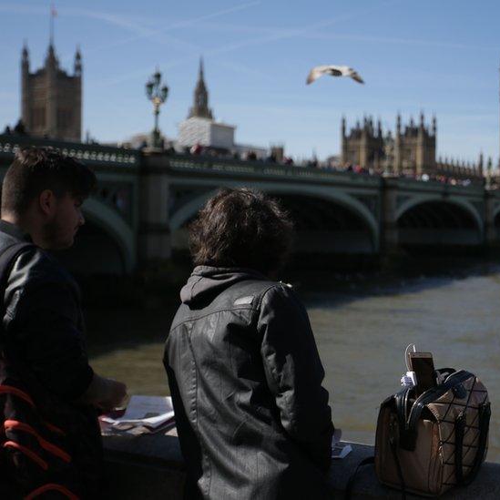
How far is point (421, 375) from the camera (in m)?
2.01
